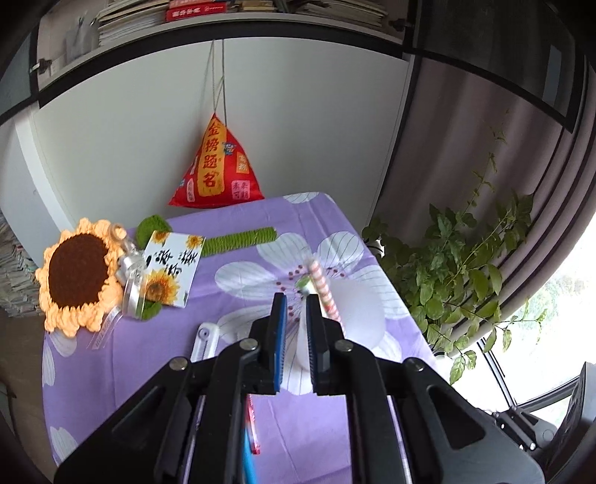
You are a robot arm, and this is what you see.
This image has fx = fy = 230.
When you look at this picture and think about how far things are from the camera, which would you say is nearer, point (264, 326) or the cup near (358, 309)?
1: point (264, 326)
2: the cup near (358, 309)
1: point (264, 326)
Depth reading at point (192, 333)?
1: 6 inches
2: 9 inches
2: 9 inches
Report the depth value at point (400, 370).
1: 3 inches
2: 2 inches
1: 3 inches
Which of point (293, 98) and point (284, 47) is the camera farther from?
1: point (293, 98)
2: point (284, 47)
1: point (293, 98)
